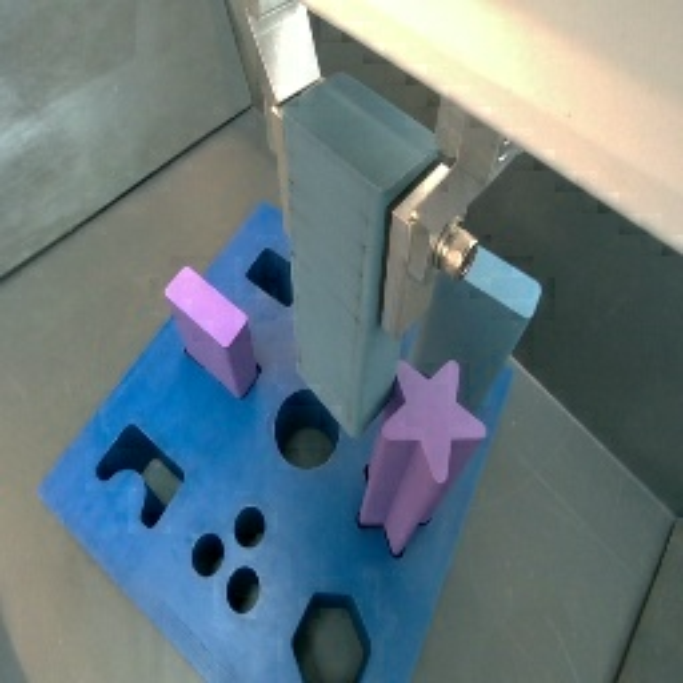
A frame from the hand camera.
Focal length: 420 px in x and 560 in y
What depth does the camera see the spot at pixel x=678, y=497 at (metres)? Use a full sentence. The range from the camera to the spot at pixel x=678, y=497 is 0.307 metres.
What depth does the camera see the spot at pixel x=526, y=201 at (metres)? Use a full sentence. The range from the camera to the spot at pixel x=526, y=201 is 0.318 metres.
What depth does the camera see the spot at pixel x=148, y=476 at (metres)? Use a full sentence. The range from the camera to the spot at pixel x=148, y=476 is 0.306 metres.
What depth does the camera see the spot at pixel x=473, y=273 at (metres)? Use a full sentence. The range from the camera to the spot at pixel x=473, y=273 is 0.207 metres.
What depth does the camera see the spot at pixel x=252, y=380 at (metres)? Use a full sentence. The range from the camera to the spot at pixel x=252, y=380 is 0.289 metres.
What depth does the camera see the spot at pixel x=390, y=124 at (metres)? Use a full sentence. The range from the camera to the spot at pixel x=390, y=124 is 0.118 metres.
